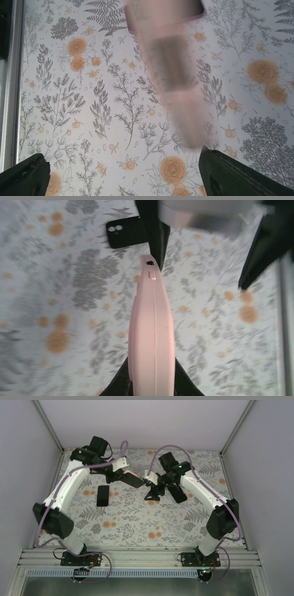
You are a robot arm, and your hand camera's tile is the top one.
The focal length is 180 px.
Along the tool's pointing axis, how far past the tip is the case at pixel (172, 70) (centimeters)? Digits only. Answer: 23.7
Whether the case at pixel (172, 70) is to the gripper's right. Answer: Yes
